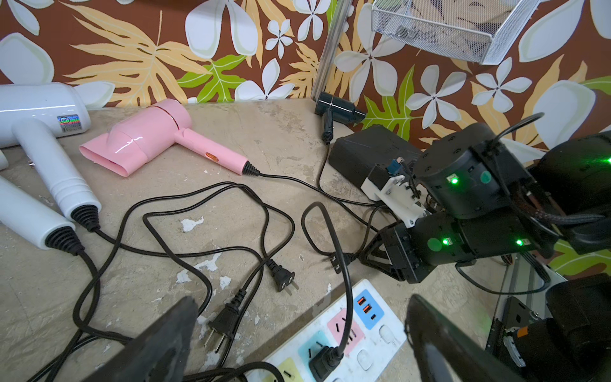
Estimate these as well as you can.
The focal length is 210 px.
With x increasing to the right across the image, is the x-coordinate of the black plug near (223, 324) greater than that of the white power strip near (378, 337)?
No

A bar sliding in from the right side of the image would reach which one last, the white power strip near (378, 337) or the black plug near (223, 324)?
The black plug

